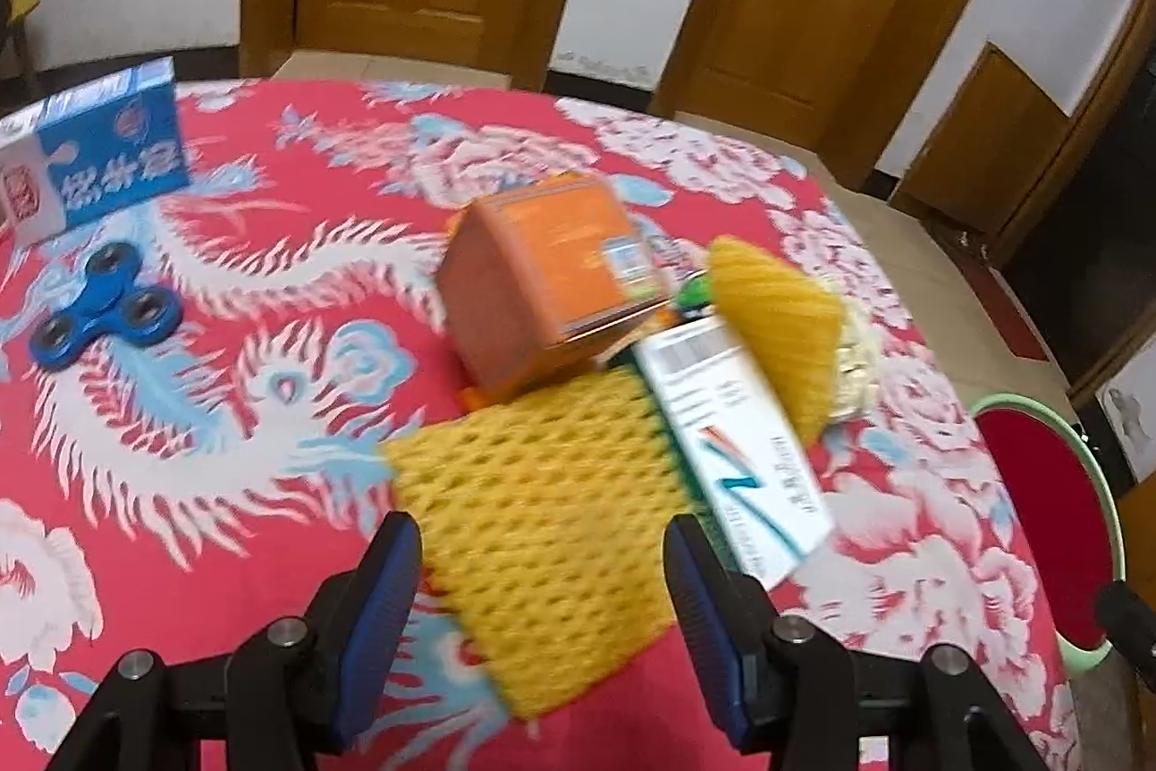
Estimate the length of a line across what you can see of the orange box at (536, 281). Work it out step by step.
Actual size ≈ 6.3 cm
Opposite edges: (445, 324), (639, 234)
Apparent size = √((639 - 445)² + (324 - 234)²) = 214 px
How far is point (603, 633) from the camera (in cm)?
13.5
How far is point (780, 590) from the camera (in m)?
0.173
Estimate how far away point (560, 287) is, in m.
0.132
